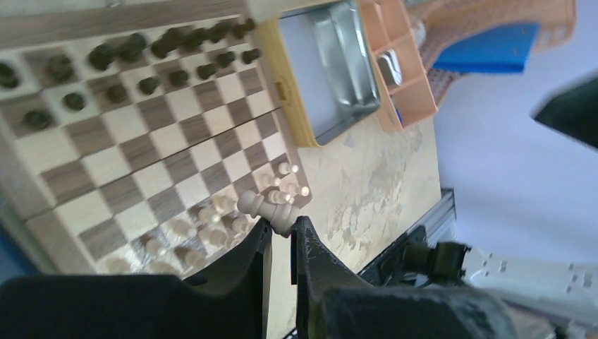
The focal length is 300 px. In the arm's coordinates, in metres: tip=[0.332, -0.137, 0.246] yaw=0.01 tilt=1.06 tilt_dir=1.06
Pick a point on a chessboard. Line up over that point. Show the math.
Chessboard: at (144, 127)
Where the gripper would land: (154, 200)
Offset right in the image ≈ -0.012 m
Offset up in the image ≈ 0.072 m
Image right, in the arm's axes = (cos(yaw), sin(yaw)) = (cos(0.01), sin(0.01)) = (1.000, 0.010)
Image up, in the arm's axes = (-sin(yaw), cos(yaw)) = (-0.010, 1.000)
Move = offset right × image right + offset up × image up = -0.012 × (1.000, 0.010) + 0.072 × (-0.010, 1.000) = (-0.013, 0.072) m
New position = tip + move = (0.332, -0.137) + (-0.013, 0.072) = (0.319, -0.065) m
Distance to move = √((-0.013)² + 0.072²) = 0.073 m
Already lined up (within 0.02 m)? 0.073 ≥ 0.02, so no
